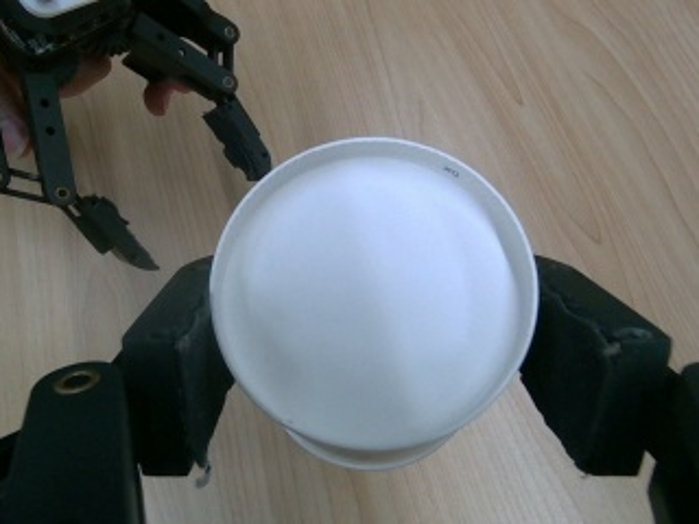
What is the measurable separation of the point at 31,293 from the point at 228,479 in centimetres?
16.4

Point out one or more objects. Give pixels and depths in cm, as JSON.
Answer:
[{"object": "top cup", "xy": [372, 295], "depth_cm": 7.7}]

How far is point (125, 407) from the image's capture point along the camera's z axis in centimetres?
6.1

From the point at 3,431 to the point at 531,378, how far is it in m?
0.291

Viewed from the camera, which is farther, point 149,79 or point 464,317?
point 149,79

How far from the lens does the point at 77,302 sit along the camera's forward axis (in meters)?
0.275

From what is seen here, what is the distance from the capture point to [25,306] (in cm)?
27.6

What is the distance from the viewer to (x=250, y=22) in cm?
33.1

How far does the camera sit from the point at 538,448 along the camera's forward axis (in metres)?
0.240

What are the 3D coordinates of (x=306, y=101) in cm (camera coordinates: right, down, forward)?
(-2.8, -10.5, 30.9)

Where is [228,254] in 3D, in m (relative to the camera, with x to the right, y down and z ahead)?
(-0.020, -0.001, 0.079)

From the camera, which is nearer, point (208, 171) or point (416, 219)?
point (416, 219)

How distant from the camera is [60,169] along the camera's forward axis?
0.573 feet

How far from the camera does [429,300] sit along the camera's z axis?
77 mm

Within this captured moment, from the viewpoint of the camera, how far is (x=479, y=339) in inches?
2.98

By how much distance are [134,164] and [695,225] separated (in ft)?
1.106

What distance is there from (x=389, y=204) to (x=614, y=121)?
0.274m

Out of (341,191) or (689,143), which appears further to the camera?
(689,143)
